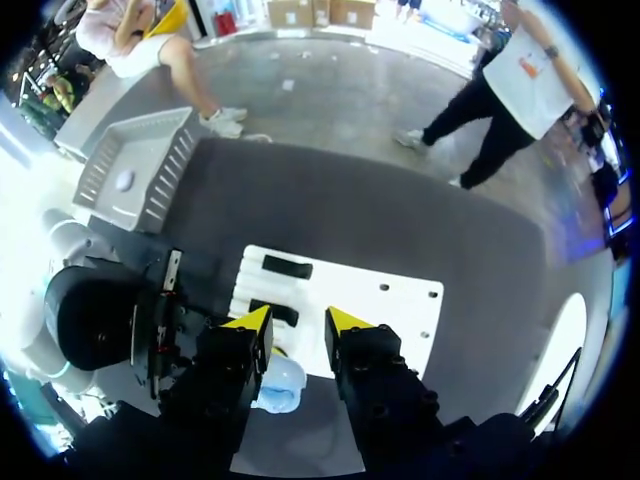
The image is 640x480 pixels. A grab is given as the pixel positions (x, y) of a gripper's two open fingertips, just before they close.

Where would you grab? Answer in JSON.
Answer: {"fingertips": [[285, 283], [292, 254]]}

